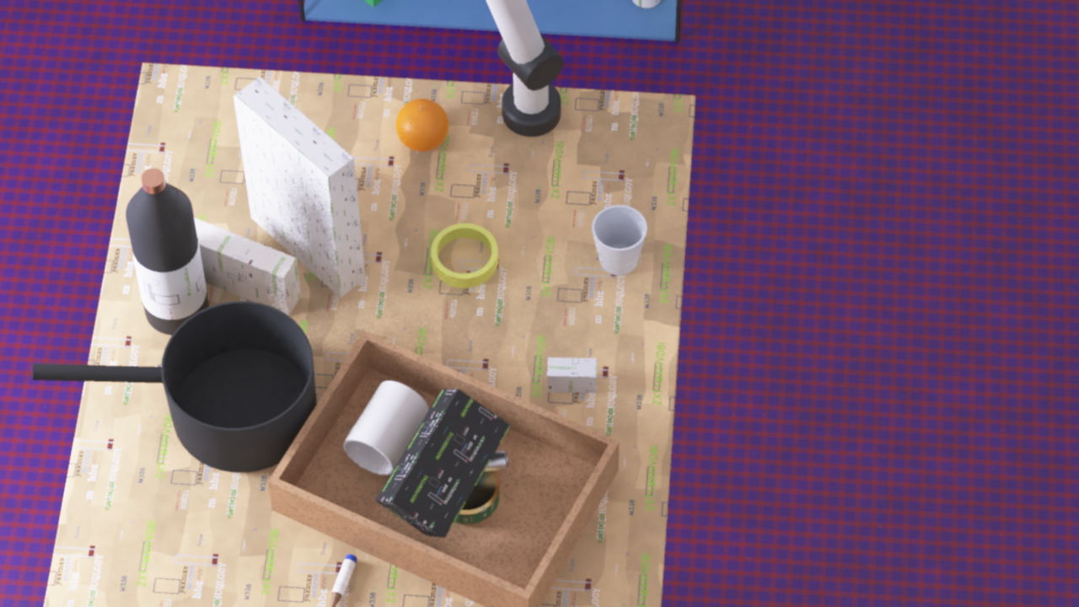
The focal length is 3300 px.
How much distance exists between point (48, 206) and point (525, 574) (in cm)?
155.1

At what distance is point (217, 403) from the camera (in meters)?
4.429

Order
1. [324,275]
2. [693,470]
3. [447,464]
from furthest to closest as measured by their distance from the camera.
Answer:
[693,470], [324,275], [447,464]

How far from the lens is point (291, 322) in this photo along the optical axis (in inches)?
172.15

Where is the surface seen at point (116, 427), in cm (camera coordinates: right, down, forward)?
(-56.5, 16.5, 441.5)

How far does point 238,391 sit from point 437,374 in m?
0.278

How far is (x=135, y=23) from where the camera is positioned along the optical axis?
18.759 ft

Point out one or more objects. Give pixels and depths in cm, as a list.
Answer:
- mug [385,427]: 430.7 cm
- cup [619,238]: 455.5 cm

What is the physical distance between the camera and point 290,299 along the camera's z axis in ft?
14.725

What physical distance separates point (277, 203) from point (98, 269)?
1030 mm

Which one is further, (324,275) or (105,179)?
(105,179)

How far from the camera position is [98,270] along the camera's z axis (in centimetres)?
543.9

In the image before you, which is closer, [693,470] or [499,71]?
[693,470]

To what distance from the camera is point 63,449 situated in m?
5.253

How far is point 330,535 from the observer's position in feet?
14.172

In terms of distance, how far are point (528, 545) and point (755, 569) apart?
2.934 feet

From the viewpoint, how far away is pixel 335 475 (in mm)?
4369

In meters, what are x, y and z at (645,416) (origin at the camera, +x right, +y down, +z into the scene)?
(0.142, 0.152, 4.417)
